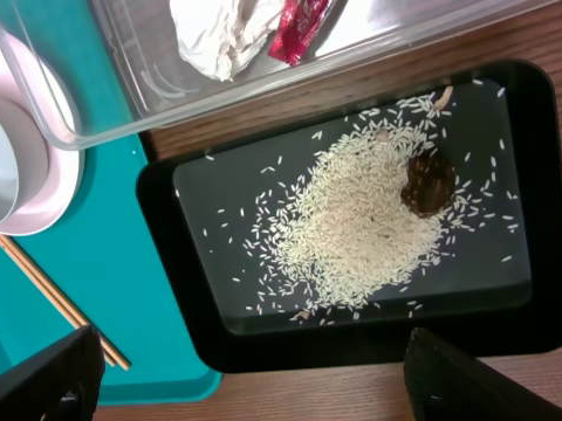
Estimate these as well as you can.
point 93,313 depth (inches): 15.1
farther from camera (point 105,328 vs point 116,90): point 105,328
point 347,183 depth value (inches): 11.3
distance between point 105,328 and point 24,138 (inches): 8.1
